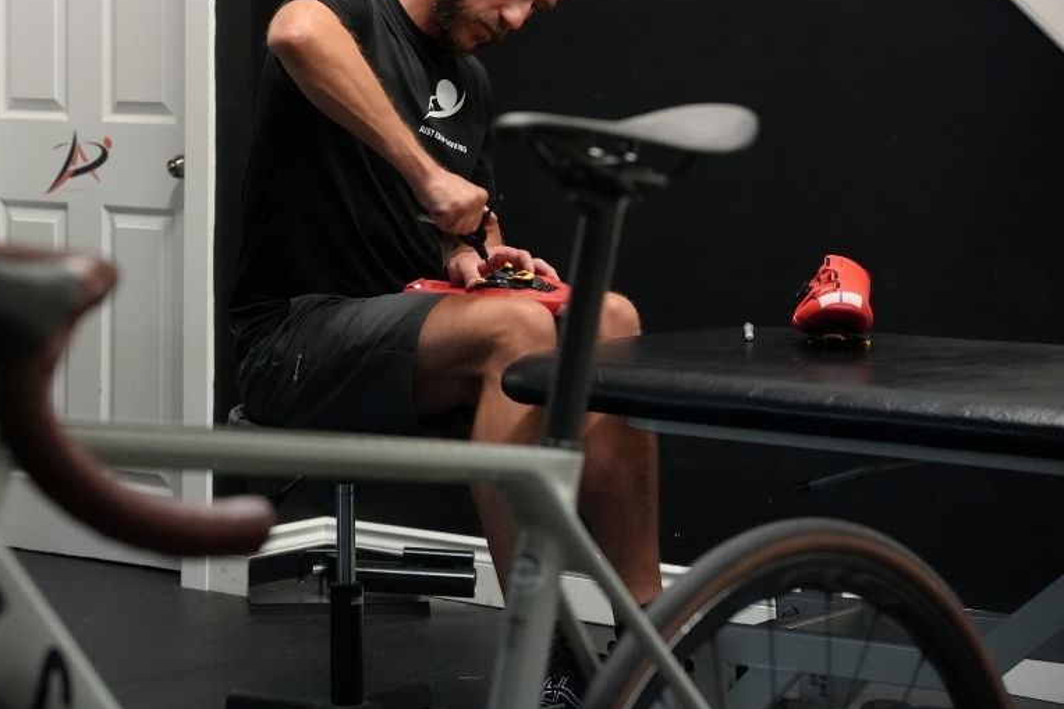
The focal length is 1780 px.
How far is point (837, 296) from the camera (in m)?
2.355
